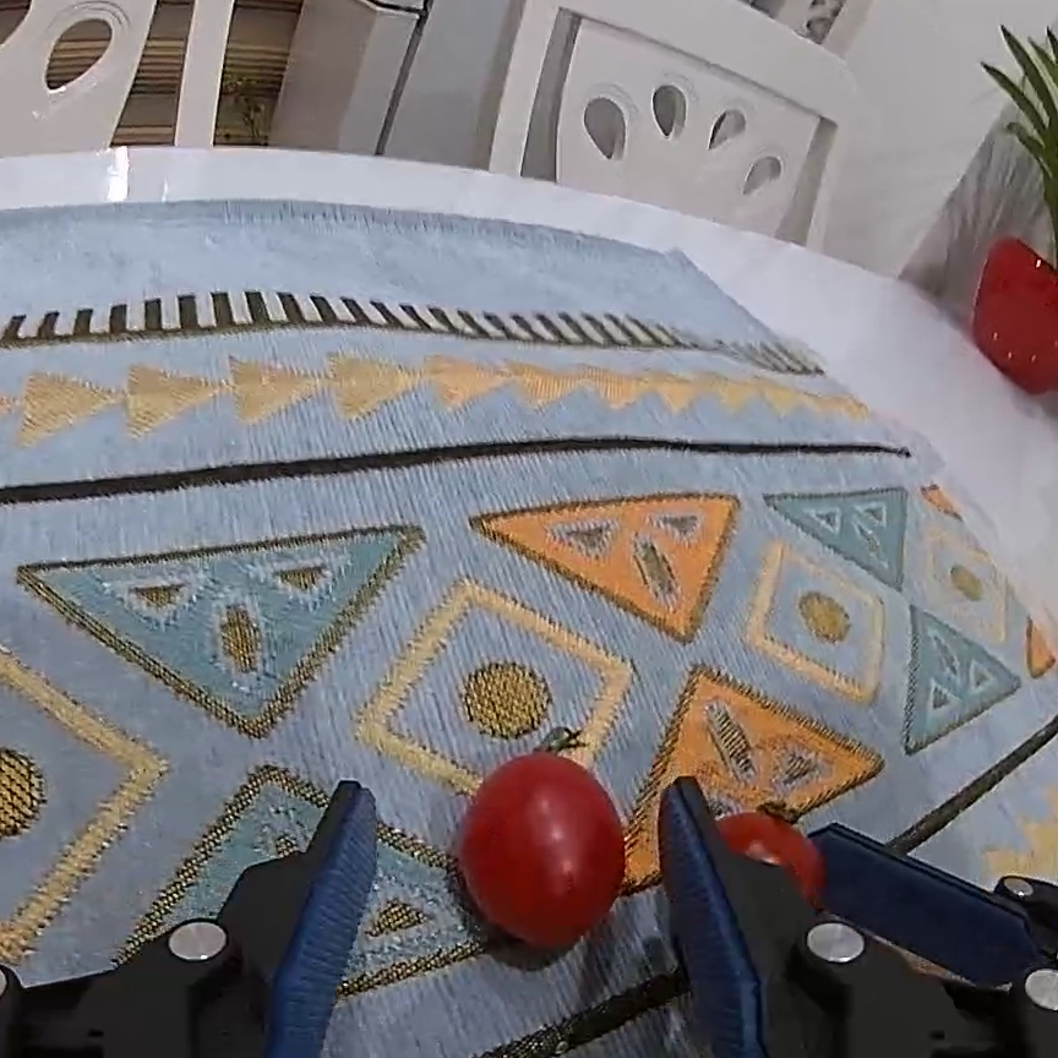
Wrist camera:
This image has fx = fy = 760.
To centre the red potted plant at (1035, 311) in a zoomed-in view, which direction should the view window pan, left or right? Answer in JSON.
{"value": "right"}
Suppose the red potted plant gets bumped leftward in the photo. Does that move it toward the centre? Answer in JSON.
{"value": "yes"}
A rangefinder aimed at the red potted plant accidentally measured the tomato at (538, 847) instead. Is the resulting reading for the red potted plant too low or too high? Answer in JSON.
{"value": "too low"}
